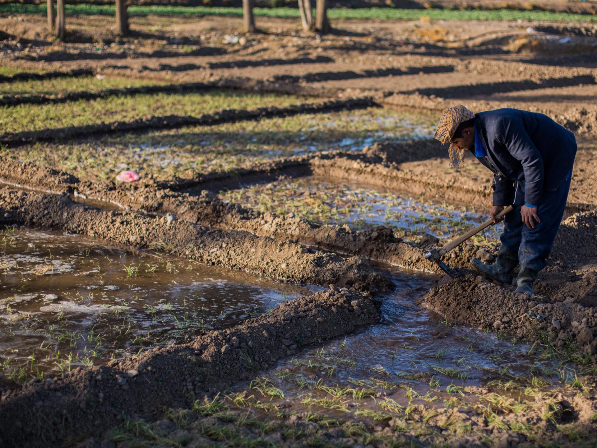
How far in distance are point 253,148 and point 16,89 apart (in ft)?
24.6

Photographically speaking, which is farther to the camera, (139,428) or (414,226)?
(414,226)

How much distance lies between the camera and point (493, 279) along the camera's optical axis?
505 cm

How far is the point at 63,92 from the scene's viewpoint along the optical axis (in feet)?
44.0

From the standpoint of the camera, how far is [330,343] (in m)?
4.24

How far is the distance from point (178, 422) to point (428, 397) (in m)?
1.46

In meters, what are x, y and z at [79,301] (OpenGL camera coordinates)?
(-1.78, -0.63, -4.83)

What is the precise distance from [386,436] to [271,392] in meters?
0.81

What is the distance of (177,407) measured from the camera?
3.45m

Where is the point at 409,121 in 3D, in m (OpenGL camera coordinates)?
(2.28, 2.11, -11.96)

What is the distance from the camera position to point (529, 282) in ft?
15.0

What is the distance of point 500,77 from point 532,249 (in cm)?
1385

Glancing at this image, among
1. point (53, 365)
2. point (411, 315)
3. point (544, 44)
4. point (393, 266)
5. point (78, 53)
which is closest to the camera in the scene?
point (53, 365)

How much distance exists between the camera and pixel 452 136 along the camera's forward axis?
13.6 ft

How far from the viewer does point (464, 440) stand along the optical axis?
300 centimetres

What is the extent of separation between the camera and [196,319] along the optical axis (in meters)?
4.59

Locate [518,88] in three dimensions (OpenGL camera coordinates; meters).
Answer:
(5.73, 3.52, -15.04)

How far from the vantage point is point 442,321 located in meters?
4.56

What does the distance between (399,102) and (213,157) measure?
5879mm

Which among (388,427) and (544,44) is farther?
(544,44)

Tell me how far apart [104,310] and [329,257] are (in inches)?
78.9

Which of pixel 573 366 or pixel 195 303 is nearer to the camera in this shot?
pixel 573 366

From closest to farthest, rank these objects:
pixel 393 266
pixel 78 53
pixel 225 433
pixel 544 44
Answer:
pixel 225 433, pixel 393 266, pixel 78 53, pixel 544 44
